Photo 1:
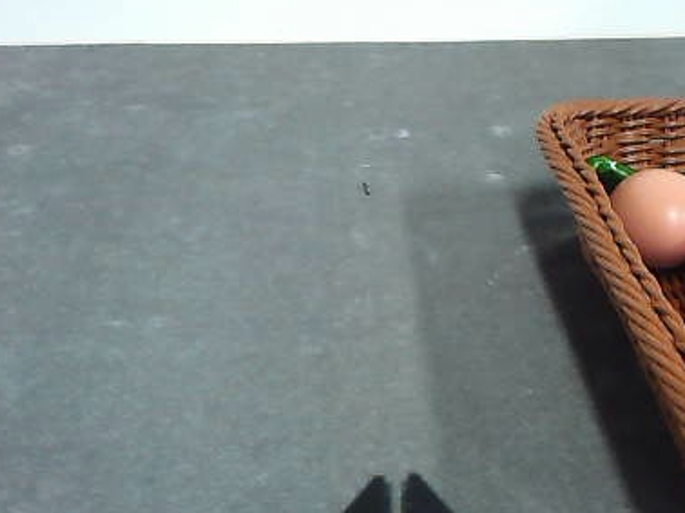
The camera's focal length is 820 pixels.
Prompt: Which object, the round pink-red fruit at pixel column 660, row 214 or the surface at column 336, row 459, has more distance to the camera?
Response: It's the round pink-red fruit at pixel column 660, row 214.

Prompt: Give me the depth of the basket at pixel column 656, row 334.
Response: The basket at pixel column 656, row 334 sits about 24.7 cm away.

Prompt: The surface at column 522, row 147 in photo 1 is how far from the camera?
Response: 52.7 cm.

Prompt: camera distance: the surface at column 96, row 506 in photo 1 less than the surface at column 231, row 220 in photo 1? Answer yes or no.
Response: Yes

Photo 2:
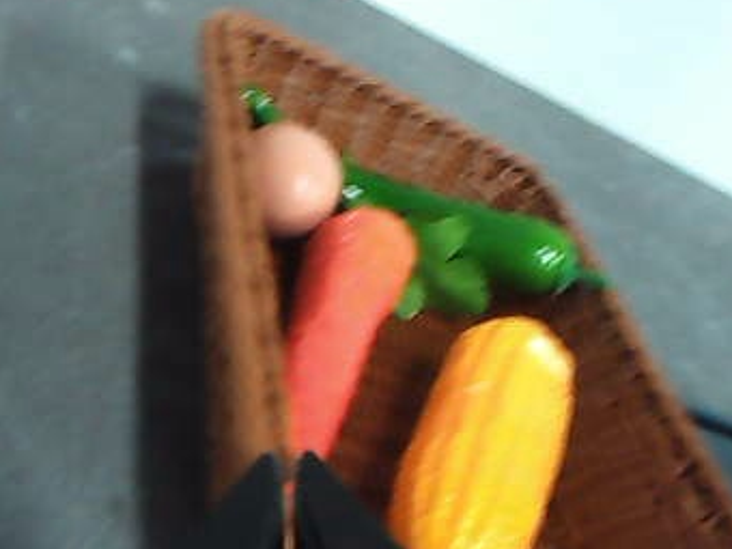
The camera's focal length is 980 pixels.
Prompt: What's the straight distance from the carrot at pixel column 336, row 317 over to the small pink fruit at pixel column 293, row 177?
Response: I'd say 7.2 cm.

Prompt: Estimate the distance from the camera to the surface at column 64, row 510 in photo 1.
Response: Estimated at 27.5 cm.

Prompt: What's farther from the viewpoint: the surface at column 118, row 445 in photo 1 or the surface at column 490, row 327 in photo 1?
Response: Probably the surface at column 490, row 327 in photo 1.

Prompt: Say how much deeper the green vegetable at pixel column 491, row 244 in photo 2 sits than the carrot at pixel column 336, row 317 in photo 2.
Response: 9.9 cm, approximately.

